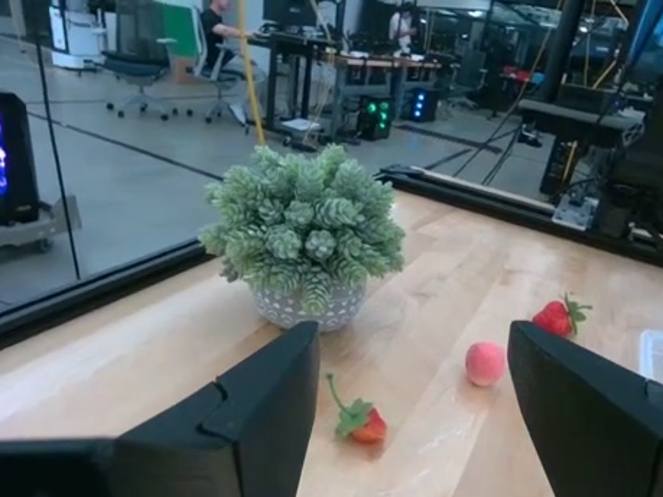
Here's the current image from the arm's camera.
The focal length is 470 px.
Is the spiky green ball plant sitting left or right of the fingertips?
left

Distance and direction, both horizontal and vertical, from the gripper's aim to the strawberry at pixel x=361, y=425? [cm] Positive means right and up.
(-1.9, -13.2)

i need the depth for the spiky green ball plant
[cm]
32.3

Tell me the distance between the camera and the strawberry at pixel x=361, y=425. [cm]
28.2

